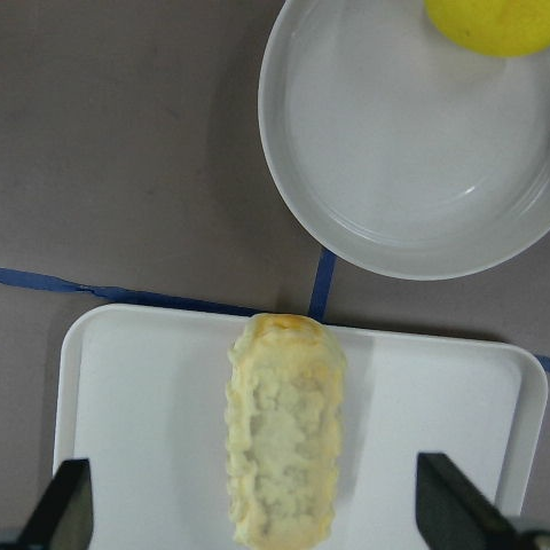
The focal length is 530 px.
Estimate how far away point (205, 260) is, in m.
0.330
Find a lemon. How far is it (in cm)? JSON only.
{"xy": [492, 28], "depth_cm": 26.6}
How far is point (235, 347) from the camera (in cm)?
30.2
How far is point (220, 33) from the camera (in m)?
0.307
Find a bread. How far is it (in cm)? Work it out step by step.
Location: (289, 361)
Edge pixels: (228, 429), (340, 436)
Apparent size = sqrt((340 - 228)^2 + (436 - 429)^2) = 112 px
Physical size ≈ 6.4 cm
Distance from the camera = focal length * physical size / apparent size = 530 * 6.4 / 112 = 30.3 cm
